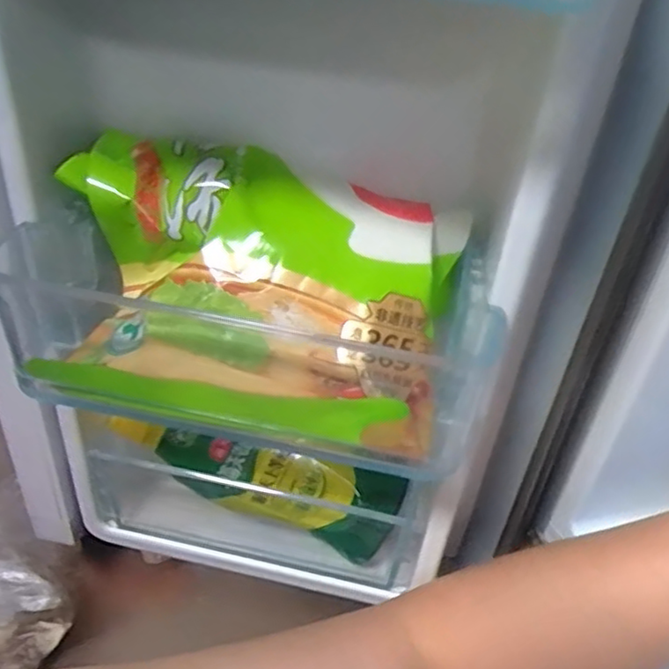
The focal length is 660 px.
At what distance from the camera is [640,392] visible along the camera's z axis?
14.89 inches

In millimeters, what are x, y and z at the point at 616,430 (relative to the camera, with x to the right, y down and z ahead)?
(170, 57, 396)

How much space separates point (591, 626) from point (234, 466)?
0.618ft

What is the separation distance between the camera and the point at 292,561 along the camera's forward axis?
0.378 metres

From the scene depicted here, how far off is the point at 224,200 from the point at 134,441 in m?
0.151

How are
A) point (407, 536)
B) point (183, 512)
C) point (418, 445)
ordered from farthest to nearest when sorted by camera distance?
1. point (183, 512)
2. point (407, 536)
3. point (418, 445)

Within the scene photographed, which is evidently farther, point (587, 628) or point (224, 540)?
point (224, 540)

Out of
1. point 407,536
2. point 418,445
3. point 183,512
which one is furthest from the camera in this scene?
point 183,512

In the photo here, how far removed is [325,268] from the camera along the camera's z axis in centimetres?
25.9

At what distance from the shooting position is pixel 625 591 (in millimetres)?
301

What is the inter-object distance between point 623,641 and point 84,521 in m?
0.294

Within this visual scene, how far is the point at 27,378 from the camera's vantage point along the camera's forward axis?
26.5 cm

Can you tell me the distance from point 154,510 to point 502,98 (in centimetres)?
30.0

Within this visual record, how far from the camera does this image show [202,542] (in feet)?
1.247

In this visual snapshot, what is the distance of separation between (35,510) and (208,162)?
0.771 feet

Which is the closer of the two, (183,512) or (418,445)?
(418,445)

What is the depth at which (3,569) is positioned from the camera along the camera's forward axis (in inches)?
19.95

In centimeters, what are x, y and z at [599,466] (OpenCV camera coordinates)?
(16.7, 8.3, 41.4)

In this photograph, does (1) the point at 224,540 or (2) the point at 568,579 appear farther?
(1) the point at 224,540

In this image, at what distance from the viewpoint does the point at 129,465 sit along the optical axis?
35.5 cm

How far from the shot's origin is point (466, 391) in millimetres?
275

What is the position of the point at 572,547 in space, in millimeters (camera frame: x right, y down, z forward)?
(116, 104, 322)
